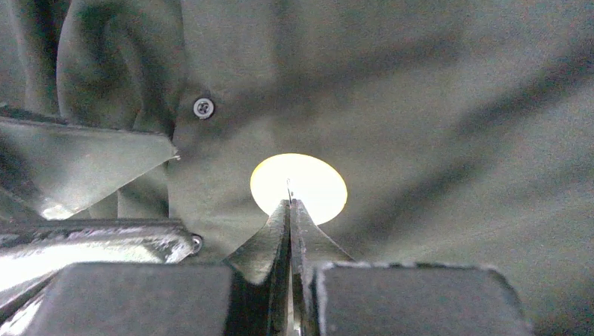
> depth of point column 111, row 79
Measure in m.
0.186 m
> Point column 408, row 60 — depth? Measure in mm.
152 mm
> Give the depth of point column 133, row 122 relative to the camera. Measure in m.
0.197 m
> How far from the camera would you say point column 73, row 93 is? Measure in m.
0.188 m
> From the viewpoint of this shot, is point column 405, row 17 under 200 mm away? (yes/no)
yes
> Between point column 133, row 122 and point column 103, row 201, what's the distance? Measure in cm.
6.3 cm
